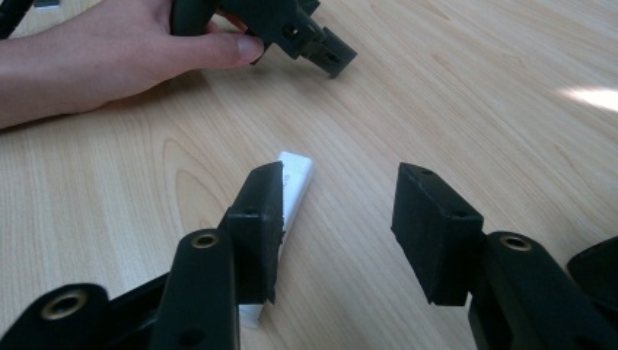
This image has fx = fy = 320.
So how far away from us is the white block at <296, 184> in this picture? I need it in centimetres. About 16.8 cm.
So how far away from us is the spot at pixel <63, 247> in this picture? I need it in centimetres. About 16.5 cm.
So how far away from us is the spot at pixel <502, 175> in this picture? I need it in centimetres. About 19.9 cm.
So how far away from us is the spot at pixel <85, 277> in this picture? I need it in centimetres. About 15.6 cm.
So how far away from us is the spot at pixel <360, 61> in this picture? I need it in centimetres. About 26.2 cm.
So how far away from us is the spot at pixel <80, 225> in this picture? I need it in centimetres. About 17.2 cm.
